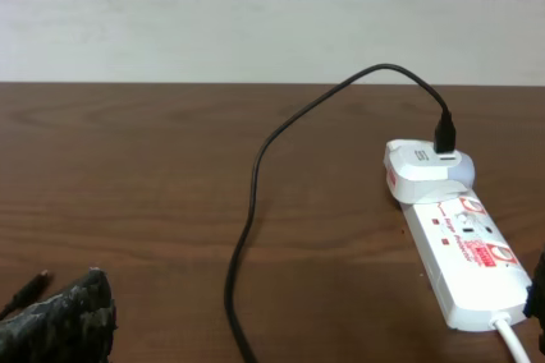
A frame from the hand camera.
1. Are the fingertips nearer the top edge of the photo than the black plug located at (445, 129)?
no
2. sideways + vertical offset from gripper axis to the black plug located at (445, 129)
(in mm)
right 110, down 55
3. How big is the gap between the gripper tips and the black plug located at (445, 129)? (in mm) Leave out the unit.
273
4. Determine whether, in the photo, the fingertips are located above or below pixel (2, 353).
above
